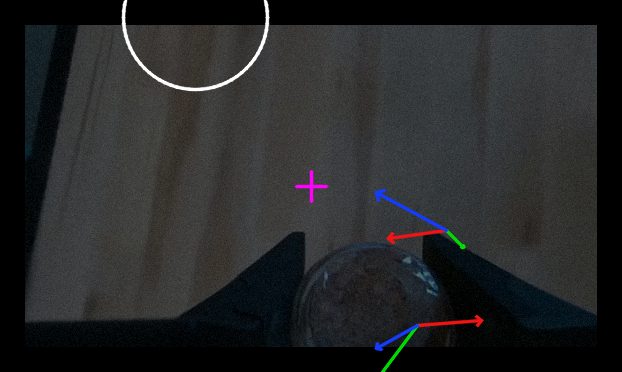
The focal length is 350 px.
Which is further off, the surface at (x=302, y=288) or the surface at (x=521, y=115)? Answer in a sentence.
Comparing the surface at (x=521, y=115) and the surface at (x=302, y=288), the more distant object is the surface at (x=521, y=115).

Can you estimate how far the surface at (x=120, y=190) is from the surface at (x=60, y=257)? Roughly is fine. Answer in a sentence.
The segment joining the surface at (x=60, y=257) and the surface at (x=120, y=190) has a length of 8 centimetres.

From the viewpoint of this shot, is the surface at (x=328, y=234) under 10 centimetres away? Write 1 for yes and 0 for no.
0

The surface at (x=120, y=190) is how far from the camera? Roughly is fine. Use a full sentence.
The distance from the camera to the surface at (x=120, y=190) comes out to 30 centimetres.

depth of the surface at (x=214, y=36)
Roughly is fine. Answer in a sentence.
By my estimate, the surface at (x=214, y=36) is 31 centimetres from the camera.

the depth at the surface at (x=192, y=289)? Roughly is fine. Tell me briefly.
The surface at (x=192, y=289) is at a depth of 28 centimetres.

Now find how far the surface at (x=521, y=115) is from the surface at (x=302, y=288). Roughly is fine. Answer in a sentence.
The 3D distance between the surface at (x=302, y=288) and the surface at (x=521, y=115) comes to 26 centimetres.

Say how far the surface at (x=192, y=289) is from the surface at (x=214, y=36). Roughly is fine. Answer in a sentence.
Taking depth into account, the surface at (x=192, y=289) and the surface at (x=214, y=36) are 21 centimetres apart.

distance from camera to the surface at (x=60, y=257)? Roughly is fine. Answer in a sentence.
The range from the camera to the surface at (x=60, y=257) is 30 centimetres.

